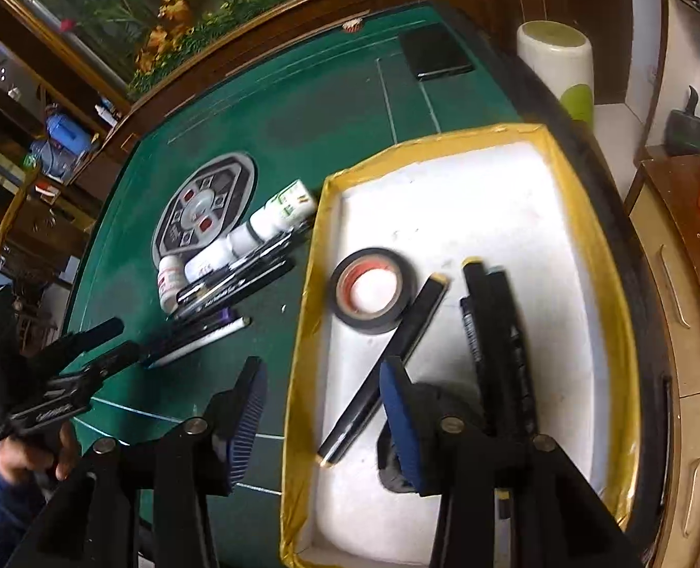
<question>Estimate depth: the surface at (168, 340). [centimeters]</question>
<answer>Approx. 28.3 cm.</answer>
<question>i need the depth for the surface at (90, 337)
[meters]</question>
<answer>Approx. 0.233 m.</answer>
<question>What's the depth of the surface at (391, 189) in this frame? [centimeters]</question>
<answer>Approx. 25.2 cm.</answer>
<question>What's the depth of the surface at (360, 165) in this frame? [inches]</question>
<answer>Approx. 9.4 in.</answer>
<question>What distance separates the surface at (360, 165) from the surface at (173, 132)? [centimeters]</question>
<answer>Approx. 56.3 cm.</answer>
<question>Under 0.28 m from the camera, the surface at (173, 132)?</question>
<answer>Nope.</answer>
